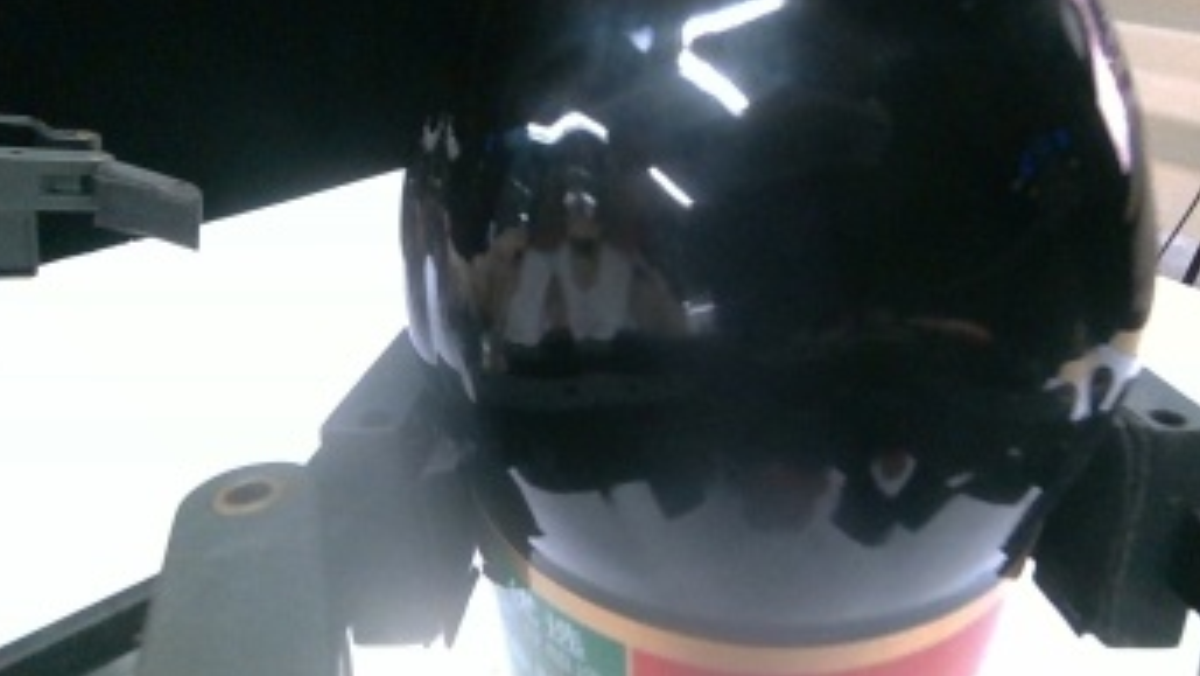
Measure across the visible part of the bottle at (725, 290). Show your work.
Actual size ≈ 5.8 cm
Opposite edges: (411, 290), (1149, 290)
Size in the image = 1149 − 411 = 738 px
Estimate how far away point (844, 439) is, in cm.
5.3
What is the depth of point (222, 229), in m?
0.453
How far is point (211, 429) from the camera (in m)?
0.300
